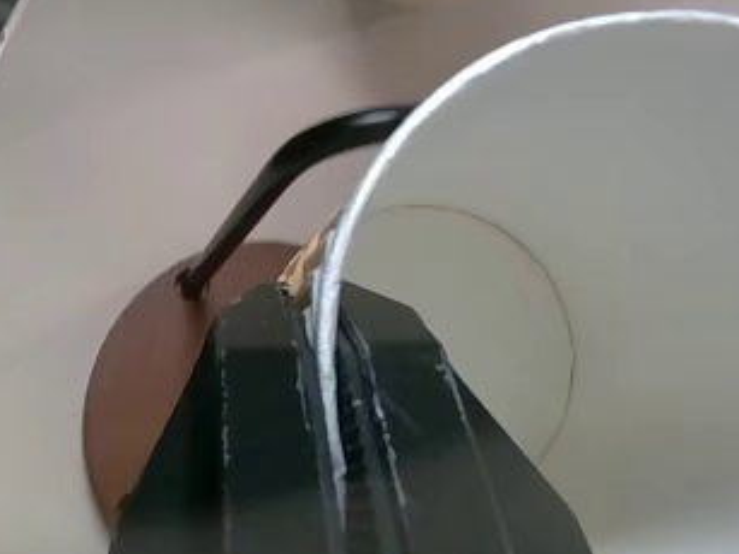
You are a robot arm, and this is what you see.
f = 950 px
- How do the spot at x=371, y=494 and the spot at x=229, y=270 compare, which is closer to the camera?
- The spot at x=371, y=494
- How far would I have to move to get from the spot at x=66, y=446 to the spot at x=371, y=494 in a straight line? Spell it out.
- Eight inches
- How far away from the viewer does the spot at x=99, y=97 sit? Spell it out.
- Eleven inches
- What's the camera's distance to the spot at x=244, y=99? Spell it out.
- Twelve inches
- ok so the spot at x=66, y=446 and the spot at x=188, y=44, which one is further away from the camera in this shot
- The spot at x=188, y=44
- how far the spot at x=99, y=97 from the spot at x=393, y=528
Spell it out.
- Nine inches
